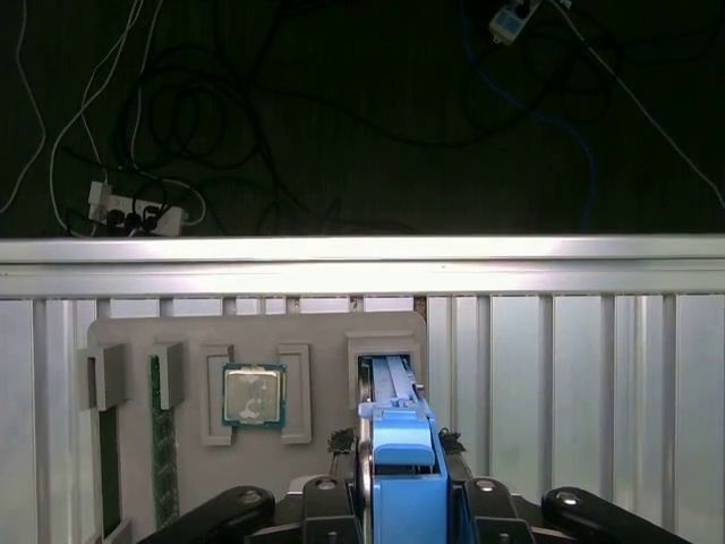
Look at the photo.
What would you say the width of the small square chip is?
3.6cm.
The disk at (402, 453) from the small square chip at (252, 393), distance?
15.6cm.
